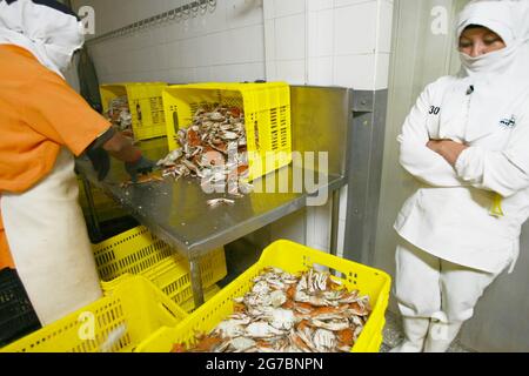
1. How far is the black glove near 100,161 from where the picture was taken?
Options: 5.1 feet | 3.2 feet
5.1 feet
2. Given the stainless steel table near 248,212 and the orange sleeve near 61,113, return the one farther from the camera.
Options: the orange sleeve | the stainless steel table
the stainless steel table
